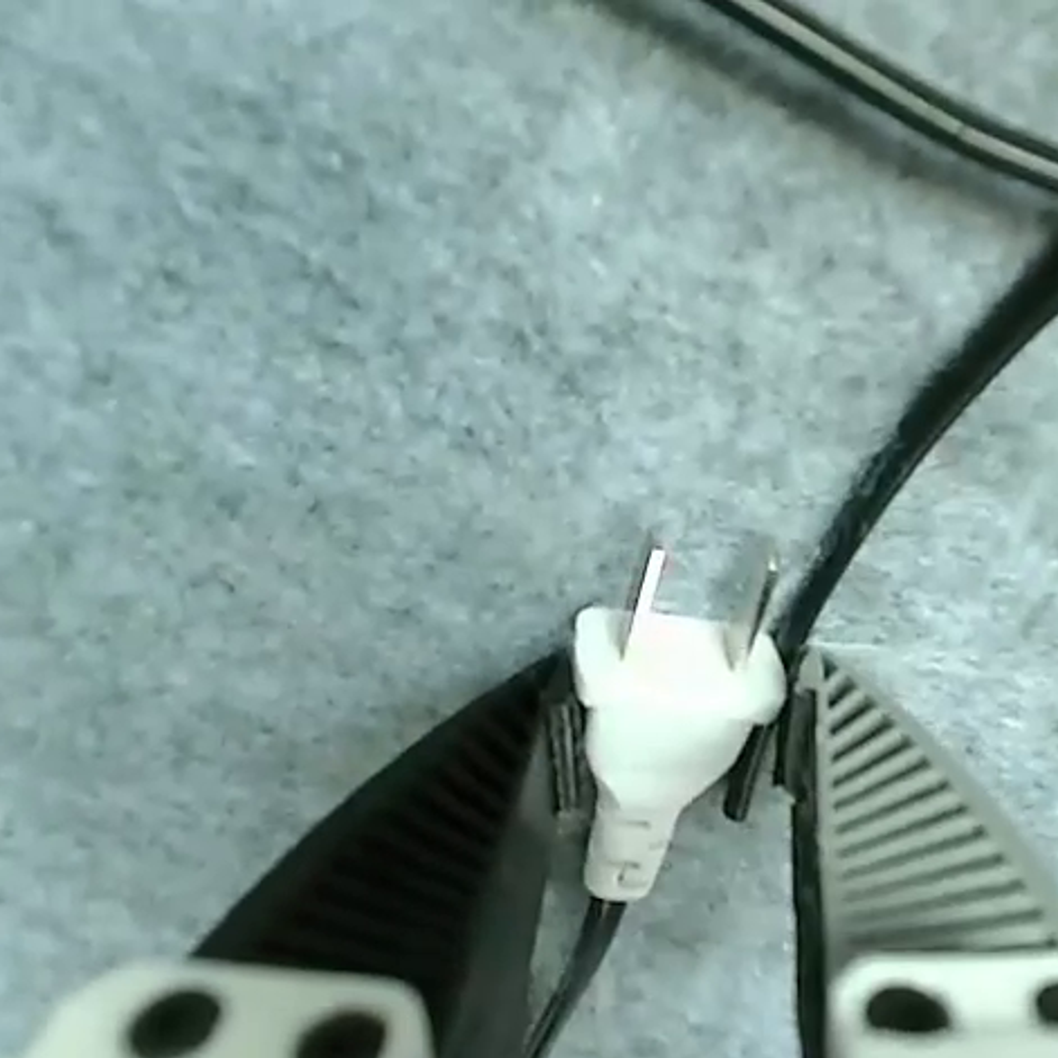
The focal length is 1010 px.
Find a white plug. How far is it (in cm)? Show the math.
Pixel: (672, 686)
Edge pixels: (588, 728), (774, 718)
Size in pixels = √((774 - 588)² + (728 - 718)²) = 186 px
Real size ≈ 2.2 cm
Depth = focal length · real size / size in pixels = 1010 · 2.2 / 186 = 11.9 cm
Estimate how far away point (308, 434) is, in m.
0.108
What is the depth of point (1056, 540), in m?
0.110
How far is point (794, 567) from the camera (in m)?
0.114
